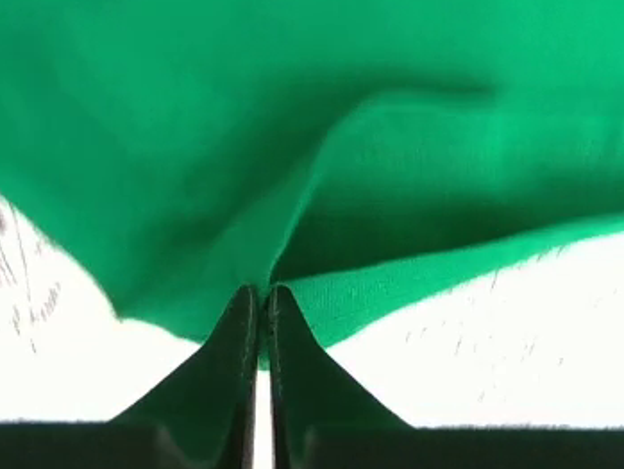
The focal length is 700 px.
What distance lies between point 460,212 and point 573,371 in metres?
0.096

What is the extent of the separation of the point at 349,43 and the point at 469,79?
33mm

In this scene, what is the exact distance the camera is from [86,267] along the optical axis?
207 mm

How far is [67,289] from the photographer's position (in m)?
0.214

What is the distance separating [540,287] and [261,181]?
10.0 centimetres

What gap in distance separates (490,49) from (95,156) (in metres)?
0.104

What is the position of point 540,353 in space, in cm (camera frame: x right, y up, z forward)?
(8.0, -4.2, 25.3)

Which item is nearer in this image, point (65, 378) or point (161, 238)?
point (161, 238)

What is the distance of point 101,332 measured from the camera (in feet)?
0.744

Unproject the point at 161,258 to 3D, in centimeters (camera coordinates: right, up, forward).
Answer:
(-4.4, -0.7, 20.5)

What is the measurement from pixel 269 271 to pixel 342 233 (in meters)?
0.025

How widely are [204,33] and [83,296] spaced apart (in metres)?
0.097

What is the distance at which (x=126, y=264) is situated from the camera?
0.678ft

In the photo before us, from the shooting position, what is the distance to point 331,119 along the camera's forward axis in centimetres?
18.2

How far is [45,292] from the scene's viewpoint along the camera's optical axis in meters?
0.213

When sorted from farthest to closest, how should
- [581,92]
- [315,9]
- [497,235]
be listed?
[497,235], [581,92], [315,9]

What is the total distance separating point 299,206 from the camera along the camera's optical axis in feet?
0.629

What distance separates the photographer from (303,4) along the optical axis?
161 millimetres

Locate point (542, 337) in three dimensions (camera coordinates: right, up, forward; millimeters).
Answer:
(79, -35, 247)

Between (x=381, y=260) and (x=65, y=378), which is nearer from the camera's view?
(x=381, y=260)

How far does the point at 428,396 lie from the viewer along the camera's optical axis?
0.264 m

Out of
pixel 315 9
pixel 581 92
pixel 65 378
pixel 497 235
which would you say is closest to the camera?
pixel 315 9

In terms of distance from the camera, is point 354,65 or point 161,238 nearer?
point 354,65
